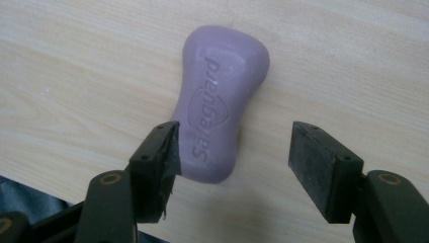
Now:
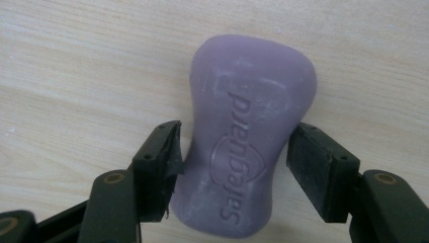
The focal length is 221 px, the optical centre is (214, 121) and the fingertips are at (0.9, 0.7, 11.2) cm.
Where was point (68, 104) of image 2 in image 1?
[93, 73]
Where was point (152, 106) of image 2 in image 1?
[155, 79]
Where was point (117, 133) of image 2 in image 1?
[125, 98]
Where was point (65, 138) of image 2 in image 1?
[85, 99]
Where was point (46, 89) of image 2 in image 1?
[79, 60]
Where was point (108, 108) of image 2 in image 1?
[121, 78]
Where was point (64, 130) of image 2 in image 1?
[85, 93]
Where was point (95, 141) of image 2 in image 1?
[107, 103]
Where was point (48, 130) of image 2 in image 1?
[73, 92]
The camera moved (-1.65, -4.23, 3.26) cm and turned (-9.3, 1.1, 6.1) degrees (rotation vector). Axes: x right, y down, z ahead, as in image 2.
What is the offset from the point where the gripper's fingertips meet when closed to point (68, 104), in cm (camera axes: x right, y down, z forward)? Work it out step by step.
Same point in image 1: (93, 73)
Lens distortion: small
With the camera's turn undone = (93, 73) rotated by (9.3, -1.1, -6.1) degrees = (75, 47)
Shift in y = 47 - 104 = -57 px
Pixels from centre = 47 - 121 = -74 px
Depth = (focal length × move down - pixels from centre × move ahead) / shift = (221 × (-4.23) - (-74) × 3.26) / (-57) = (-934.83 - (-241.24)) / (-57) = -693.59 / (-57) = 12.2 cm
Right of the camera = (x - centre x) × depth / focal length = (68 - 214) × 12.2 / 221 = -8.1 cm
Down from the camera = (y - centre y) × depth / focal length = (104 - 121) × 12.2 / 221 = -0.9 cm
From the fingertips = (right, down, depth) - fingertips = (-8.1, -0.9, 12.2) - (0.9, 0.7, 11.2) = (-9.0, -1.6, 1.0) cm
Between the fingers? no
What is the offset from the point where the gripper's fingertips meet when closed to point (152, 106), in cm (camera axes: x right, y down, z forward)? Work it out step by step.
Same point in image 1: (155, 79)
Lens distortion: small
With the camera's turn undone = (155, 79) rotated by (9.3, -1.1, -6.1) degrees = (141, 47)
Shift in y = 47 - 106 = -59 px
Pixels from centre = 47 - 121 = -74 px
Depth = (focal length × move down - pixels from centre × move ahead) / shift = (221 × (-4.23) - (-74) × 3.26) / (-59) = (-934.83 - (-241.24)) / (-59) = -693.59 / (-59) = 11.8 cm
Right of the camera = (x - centre x) × depth / focal length = (152 - 214) × 11.8 / 221 = -3.3 cm
Down from the camera = (y - centre y) × depth / focal length = (106 - 121) × 11.8 / 221 = -0.8 cm
From the fingertips = (right, down, depth) - fingertips = (-3.3, -0.8, 11.8) - (0.9, 0.7, 11.2) = (-4.2, -1.5, 0.6) cm
Between the fingers? maybe
